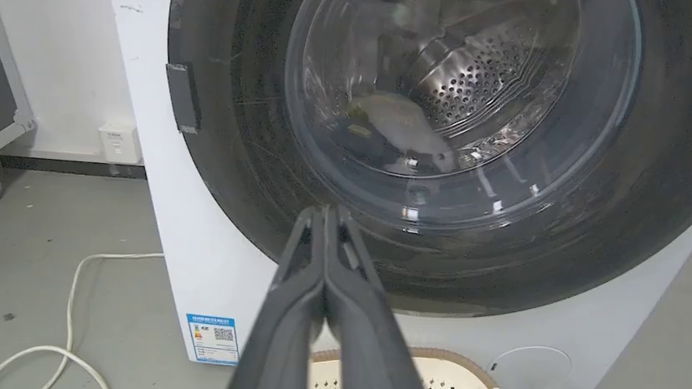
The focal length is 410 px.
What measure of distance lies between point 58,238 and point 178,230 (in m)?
0.636

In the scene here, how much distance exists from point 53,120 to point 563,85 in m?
1.193

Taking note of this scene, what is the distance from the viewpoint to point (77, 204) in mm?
1022

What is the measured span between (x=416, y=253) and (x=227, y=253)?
229 mm

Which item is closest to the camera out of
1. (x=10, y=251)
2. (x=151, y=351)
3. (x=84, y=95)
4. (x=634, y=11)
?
(x=634, y=11)

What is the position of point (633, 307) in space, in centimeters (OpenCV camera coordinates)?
(35.2, 13.9, 50.7)

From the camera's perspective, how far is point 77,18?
35.50 inches

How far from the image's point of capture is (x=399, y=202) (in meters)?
0.459

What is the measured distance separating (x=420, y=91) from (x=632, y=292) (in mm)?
355

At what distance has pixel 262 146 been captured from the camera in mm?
397

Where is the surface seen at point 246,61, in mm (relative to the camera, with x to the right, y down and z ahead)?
(-88, -117, 357)

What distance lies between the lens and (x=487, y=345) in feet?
1.842

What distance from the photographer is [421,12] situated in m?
0.368

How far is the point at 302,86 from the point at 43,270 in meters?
0.775

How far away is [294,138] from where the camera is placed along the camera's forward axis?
414 millimetres

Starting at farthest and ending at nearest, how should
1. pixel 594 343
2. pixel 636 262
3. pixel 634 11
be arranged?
pixel 594 343 > pixel 636 262 > pixel 634 11

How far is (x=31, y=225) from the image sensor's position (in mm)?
943

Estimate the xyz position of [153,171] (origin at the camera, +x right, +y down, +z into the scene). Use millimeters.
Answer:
(-209, -25, 435)

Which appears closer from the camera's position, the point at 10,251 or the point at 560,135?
the point at 560,135

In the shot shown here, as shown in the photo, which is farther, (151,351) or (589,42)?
(151,351)

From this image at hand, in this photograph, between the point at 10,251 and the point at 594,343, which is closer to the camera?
the point at 594,343

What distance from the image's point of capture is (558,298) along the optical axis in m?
0.433

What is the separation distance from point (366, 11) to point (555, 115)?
0.214 meters
